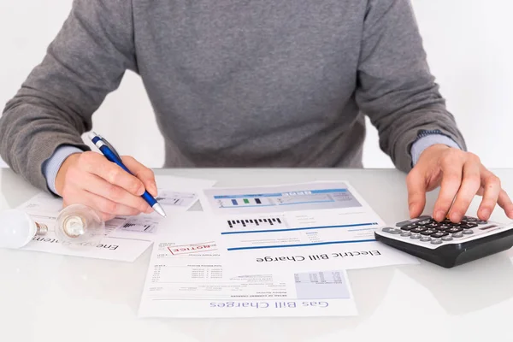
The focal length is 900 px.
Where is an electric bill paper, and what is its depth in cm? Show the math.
Position in the image: (299, 227)
Edges: (203, 207), (417, 260)
Size in the image = √((417 - 203)² + (260 - 207)²) = 220 px
Real size ≈ 23.4 cm
Depth = focal length × real size / size in the image = 900 × 23.4 / 220 = 95.7 cm
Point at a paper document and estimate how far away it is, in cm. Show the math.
Position in the image: (225, 295)
Edges: (150, 268), (355, 305)
Size in the image = √((355 - 150)² + (305 - 268)²) = 208 px
Real size ≈ 19.4 cm
Depth = focal length × real size / size in the image = 900 × 19.4 / 208 = 83.9 cm
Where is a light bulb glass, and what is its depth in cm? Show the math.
Position in the image: (79, 226)
Edges: (56, 221), (104, 230)
Size in the image = √((104 - 56)² + (230 - 221)²) = 49 px
Real size ≈ 5.0 cm
Depth = focal length × real size / size in the image = 900 × 5.0 / 49 = 91.8 cm
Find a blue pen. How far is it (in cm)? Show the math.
Position in the image: (118, 162)
Edges: (91, 132), (165, 216)
Size in the image = √((165 - 91)² + (216 - 132)²) = 112 px
Real size ≈ 12.2 cm
Depth = focal length × real size / size in the image = 900 × 12.2 / 112 = 98.0 cm
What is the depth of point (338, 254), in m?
0.891
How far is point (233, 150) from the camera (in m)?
1.300
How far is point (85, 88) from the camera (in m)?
1.190
